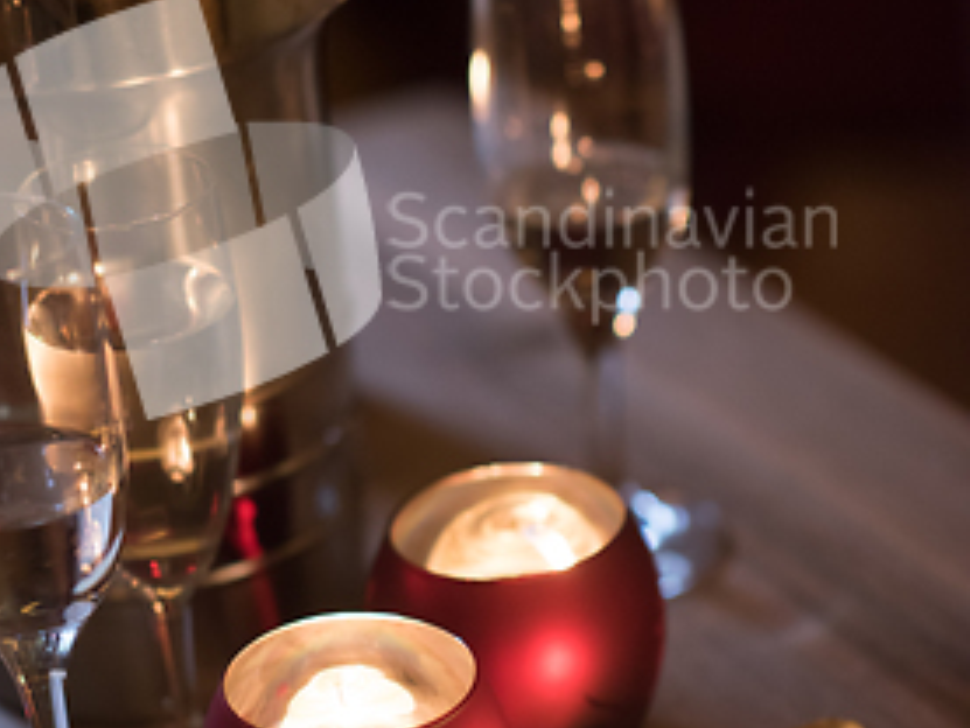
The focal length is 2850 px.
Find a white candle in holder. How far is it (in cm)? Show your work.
Location: (513, 537)
Edges: (432, 547), (607, 530)
Apparent size = √((607 − 432)² + (547 − 530)²) = 176 px
Actual size ≈ 5.0 cm
Depth = focal length × actual size / apparent size = 2850 × 5.0 / 176 = 81.0 cm
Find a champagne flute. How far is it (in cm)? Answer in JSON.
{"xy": [19, 540], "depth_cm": 72.0}
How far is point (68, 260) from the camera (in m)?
0.732
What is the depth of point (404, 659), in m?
0.756
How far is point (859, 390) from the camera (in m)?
1.006
